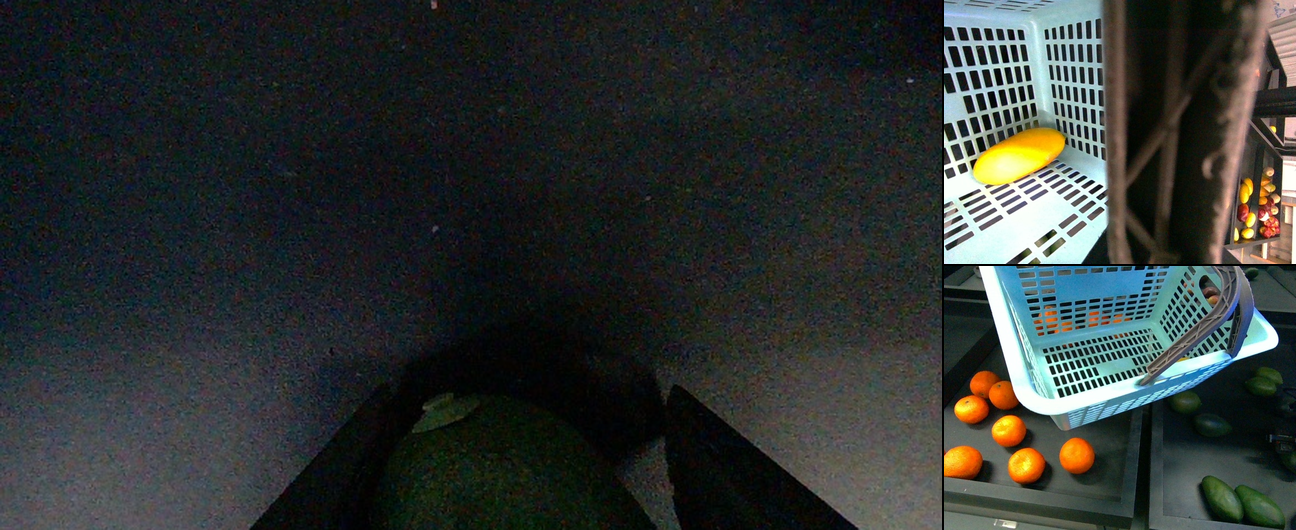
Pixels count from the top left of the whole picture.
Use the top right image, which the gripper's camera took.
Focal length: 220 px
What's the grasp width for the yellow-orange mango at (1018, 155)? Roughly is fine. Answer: About 53 mm across.
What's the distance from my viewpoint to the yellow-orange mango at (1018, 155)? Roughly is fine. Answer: About 269 mm from the camera.
